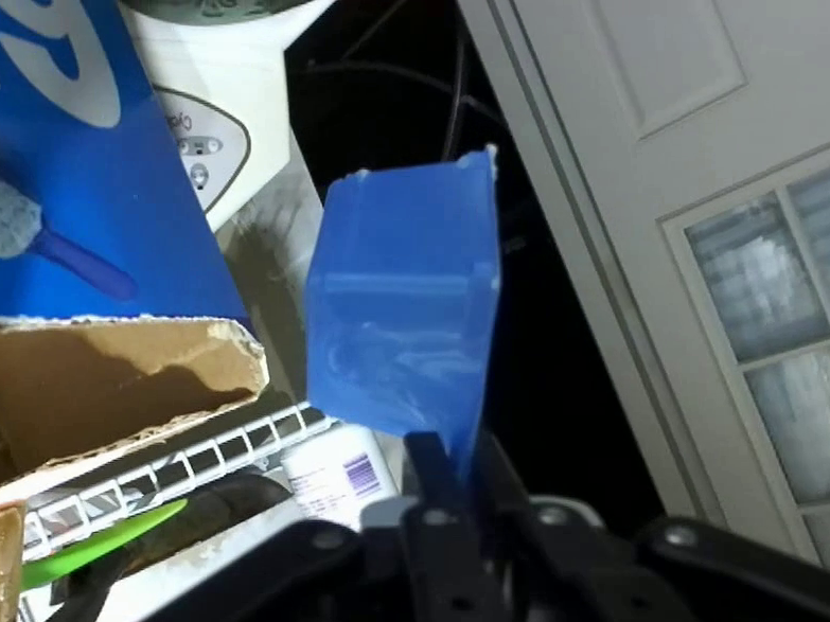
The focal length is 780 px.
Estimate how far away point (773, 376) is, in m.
1.657
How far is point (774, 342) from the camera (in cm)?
163.9
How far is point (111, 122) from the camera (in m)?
0.298
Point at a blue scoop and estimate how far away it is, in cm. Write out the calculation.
Location: (407, 287)
Opposite edges: (305, 293), (495, 320)
Span in the image = sqrt((495 - 305)^2 + (320 - 293)^2) = 192 px
Actual span ≈ 4.0 cm
Depth = focal length * actual span / span in the image = 780 * 4.0 / 192 = 16.2 cm
